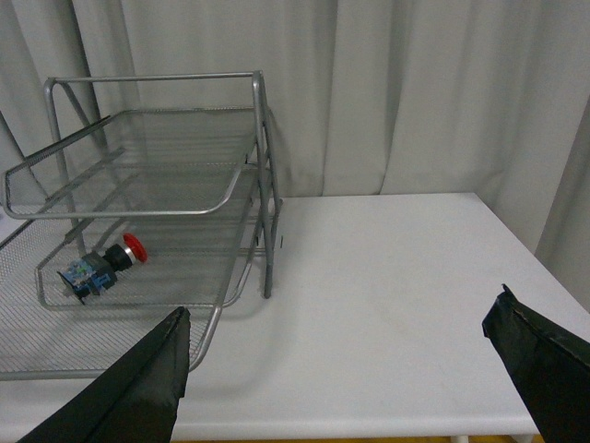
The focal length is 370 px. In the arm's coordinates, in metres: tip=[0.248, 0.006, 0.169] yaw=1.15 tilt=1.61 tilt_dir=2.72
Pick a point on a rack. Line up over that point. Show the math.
Rack: at (263, 185)
Spot straight below the gripper: below the image
Error right in the image ≈ -0.057 m
Error up in the image ≈ 0.390 m
Image right, in the arm's axes = (cos(yaw), sin(yaw)) = (cos(1.15), sin(1.15)) = (0.408, 0.913)
Image up, in the arm's axes = (-sin(yaw), cos(yaw)) = (-0.913, 0.408)
Move = error right · image right + error up · image up = -0.057 · (0.408, 0.913) + 0.390 · (-0.913, 0.408) = (-0.379, 0.107) m
Target = tip + move = (0.248, 0.006) + (-0.379, 0.107) = (-0.131, 0.113) m
Distance to move = √((-0.379)² + 0.107²) = 0.394 m
Already lined up (within 0.02 m)? 0.394 ≥ 0.02, so no
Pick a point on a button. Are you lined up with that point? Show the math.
Button: at (102, 263)
Spot straight below the gripper: below the image
Error right in the image ≈ -0.211 m
Error up in the image ≈ 0.234 m
Image right, in the arm's axes = (cos(yaw), sin(yaw)) = (cos(1.15), sin(1.15)) = (0.408, 0.913)
Image up, in the arm's axes = (-sin(yaw), cos(yaw)) = (-0.913, 0.408)
Move = error right · image right + error up · image up = -0.211 · (0.408, 0.913) + 0.234 · (-0.913, 0.408) = (-0.300, -0.097) m
Target = tip + move = (0.248, 0.006) + (-0.300, -0.097) = (-0.052, -0.091) m
Distance to move = √((-0.300)² + (-0.097)²) = 0.315 m
Lined up (within 0.02 m)? 0.315 ≥ 0.02, so no
